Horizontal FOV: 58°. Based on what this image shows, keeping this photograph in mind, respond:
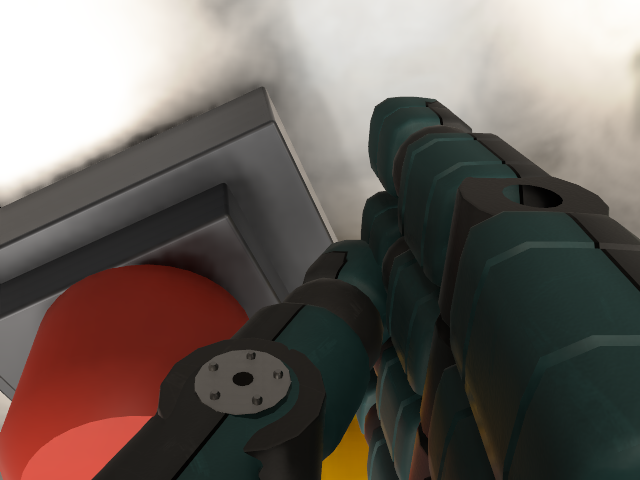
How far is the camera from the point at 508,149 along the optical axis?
11.8cm

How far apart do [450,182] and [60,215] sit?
0.633ft

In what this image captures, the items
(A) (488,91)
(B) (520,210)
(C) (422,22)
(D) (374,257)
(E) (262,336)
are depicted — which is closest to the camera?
(B) (520,210)

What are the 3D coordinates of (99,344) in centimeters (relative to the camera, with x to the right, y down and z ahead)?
(-7.1, 3.4, 18.8)

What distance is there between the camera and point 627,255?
0.08m

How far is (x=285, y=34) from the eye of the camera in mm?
269

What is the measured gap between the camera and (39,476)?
0.18 meters

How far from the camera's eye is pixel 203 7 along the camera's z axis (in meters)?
0.26

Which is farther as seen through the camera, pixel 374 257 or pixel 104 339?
pixel 104 339

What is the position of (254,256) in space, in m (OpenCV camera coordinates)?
(-0.027, 0.007, 0.236)

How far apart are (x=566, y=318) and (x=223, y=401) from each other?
0.06 meters

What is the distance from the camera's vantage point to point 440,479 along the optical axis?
0.331 feet

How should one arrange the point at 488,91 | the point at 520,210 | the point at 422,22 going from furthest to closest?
the point at 488,91 > the point at 422,22 > the point at 520,210

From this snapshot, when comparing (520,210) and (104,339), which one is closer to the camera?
(520,210)

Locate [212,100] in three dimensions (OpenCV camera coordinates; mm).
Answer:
(-52, -67, 279)

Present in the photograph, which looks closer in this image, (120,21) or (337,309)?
(337,309)

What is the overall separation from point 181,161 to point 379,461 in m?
0.14

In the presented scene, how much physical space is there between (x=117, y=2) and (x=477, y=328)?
23.1 centimetres

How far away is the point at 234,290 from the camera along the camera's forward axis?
0.24m

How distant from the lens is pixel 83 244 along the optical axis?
0.25 m

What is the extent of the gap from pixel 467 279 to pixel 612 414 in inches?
1.42

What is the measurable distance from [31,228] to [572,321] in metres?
0.24

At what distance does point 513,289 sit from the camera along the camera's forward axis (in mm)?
73
